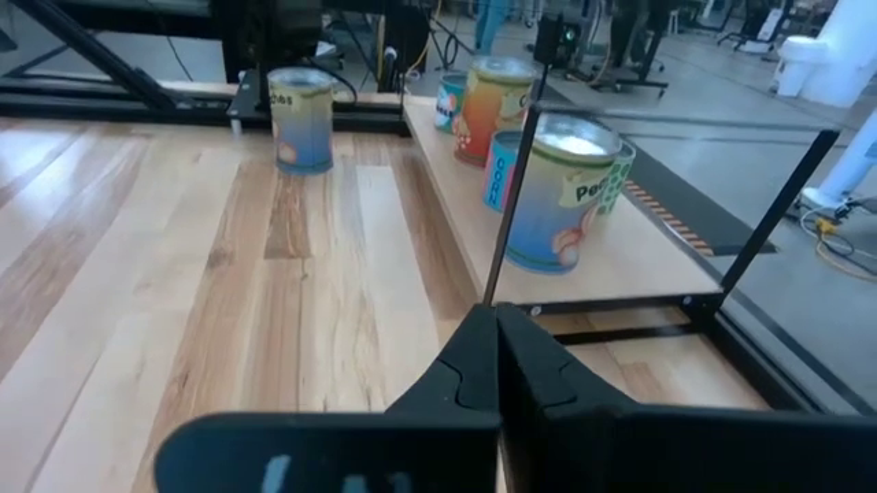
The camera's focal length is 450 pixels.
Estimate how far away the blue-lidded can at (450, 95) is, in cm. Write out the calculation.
True size ≈ 7.1 cm
Endpoints: (444, 130), (455, 72)
Apparent size = √((455 - 444)² + (130 - 72)²) = 59 px
Distance = focal length · true size / apparent size = 450 · 7.1 / 59 = 54.2 cm
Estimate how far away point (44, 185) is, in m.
0.424
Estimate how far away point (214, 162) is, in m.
0.508
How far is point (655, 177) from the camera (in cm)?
267.4
